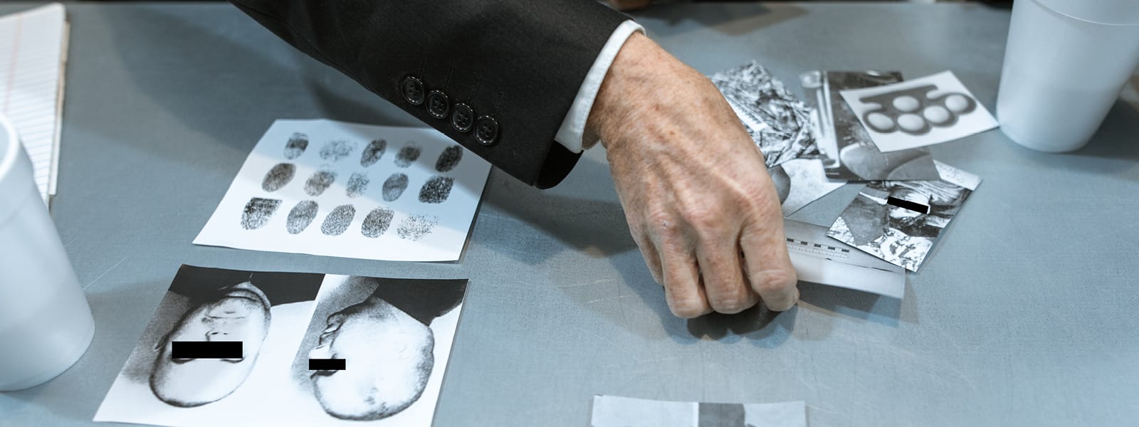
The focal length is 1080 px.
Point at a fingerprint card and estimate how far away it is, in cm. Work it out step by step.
Position in the image: (351, 193)
Edges: (223, 197), (481, 188)
Size in pixels = √((481 − 223)² + (197 − 188)²) = 258 px
Real size ≈ 16.5 cm
Distance = focal length × real size / size in pixels = 1080 × 16.5 / 258 = 69.1 cm
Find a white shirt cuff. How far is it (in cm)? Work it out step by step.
Position in the image: (591, 88)
Edges: (564, 146), (629, 20)
Size in pixels = √((629 − 564)² + (146 − 20)²) = 142 px
Real size ≈ 7.7 cm
Distance = focal length × real size / size in pixels = 1080 × 7.7 / 142 = 58.6 cm
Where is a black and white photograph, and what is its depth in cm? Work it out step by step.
Position in the image: (903, 215)
Edges: (842, 242), (979, 182)
Size in pixels = √((979 − 842)² + (242 − 182)²) = 150 px
Real size ≈ 9.1 cm
Distance = focal length × real size / size in pixels = 1080 × 9.1 / 150 = 65.5 cm
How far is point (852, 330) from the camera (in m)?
0.599
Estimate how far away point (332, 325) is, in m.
0.609
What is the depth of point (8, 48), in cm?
84.8
